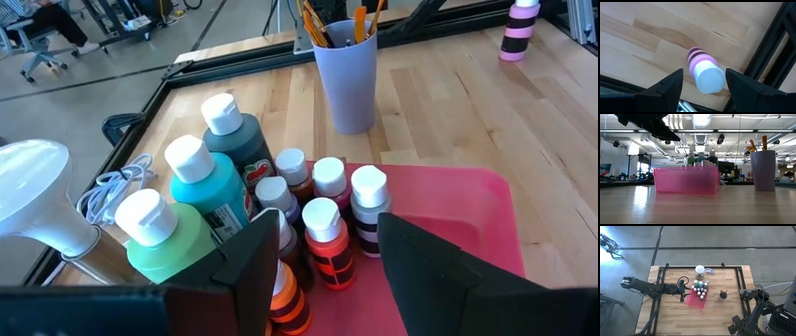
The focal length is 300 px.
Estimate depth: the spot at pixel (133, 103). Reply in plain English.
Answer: The depth is 104.4 in.
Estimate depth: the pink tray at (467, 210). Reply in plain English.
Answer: The depth is 11.3 in.
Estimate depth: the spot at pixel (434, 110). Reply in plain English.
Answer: The depth is 16.5 in.
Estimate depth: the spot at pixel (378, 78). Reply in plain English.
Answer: The depth is 19.9 in.
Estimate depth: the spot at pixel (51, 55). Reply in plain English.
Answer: The depth is 145.7 in.
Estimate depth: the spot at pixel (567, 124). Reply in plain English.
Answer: The depth is 13.9 in.
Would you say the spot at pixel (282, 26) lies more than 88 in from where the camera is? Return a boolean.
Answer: True
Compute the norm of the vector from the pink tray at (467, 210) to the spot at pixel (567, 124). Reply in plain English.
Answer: My estimate is 7.5 in.
